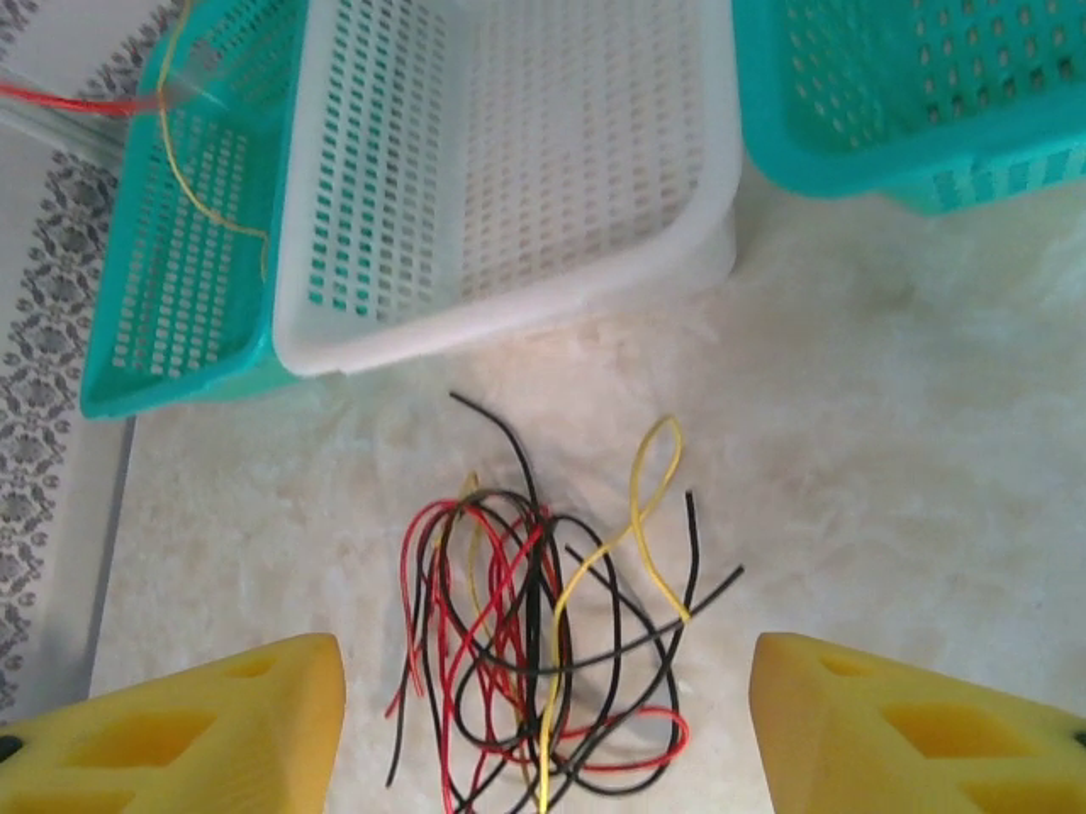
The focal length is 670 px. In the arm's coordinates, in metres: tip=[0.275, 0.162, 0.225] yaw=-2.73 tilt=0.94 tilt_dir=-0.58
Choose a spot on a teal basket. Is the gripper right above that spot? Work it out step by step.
Teal basket: pixel (944, 105)
Spot straight below the gripper: (878, 631)
Offset right in the picture ≈ 0.056 m
Offset up in the picture ≈ 0.214 m
Picture right, in the arm's axes = (cos(yaw), sin(yaw)) = (cos(-2.73), sin(-2.73)) = (-0.916, -0.400)
Picture up, in the arm's axes = (-sin(yaw), cos(yaw)) = (0.400, -0.916)
Move = offset right · picture right + offset up · picture up = 0.056 · (-0.916, -0.400) + 0.214 · (0.400, -0.916) = (0.034, -0.218) m
New position = tip + move = (0.275, 0.162) + (0.034, -0.218) = (0.309, -0.056) m
Length of the move = √(0.034² + (-0.218)²) = 0.221 m
Lined up (within 0.02 m)? 0.221 ≥ 0.02, so no
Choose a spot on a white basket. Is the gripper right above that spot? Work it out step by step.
White basket: pixel (511, 161)
Spot straight below the gripper: (878, 631)
Offset right in the picture ≈ -0.174 m
Offset up in the picture ≈ 0.286 m
Picture right, in the arm's axes = (cos(yaw), sin(yaw)) = (cos(-2.73), sin(-2.73)) = (-0.916, -0.400)
Picture up, in the arm's axes = (-sin(yaw), cos(yaw)) = (0.400, -0.916)
Move = offset right · picture right + offset up · picture up = -0.174 · (-0.916, -0.400) + 0.286 · (0.400, -0.916) = (0.274, -0.192) m
New position = tip + move = (0.275, 0.162) + (0.274, -0.192) = (0.549, -0.030) m
Length of the move = √(0.274² + (-0.192)²) = 0.335 m
Lined up (within 0.02 m)? 0.335 ≥ 0.02, so no
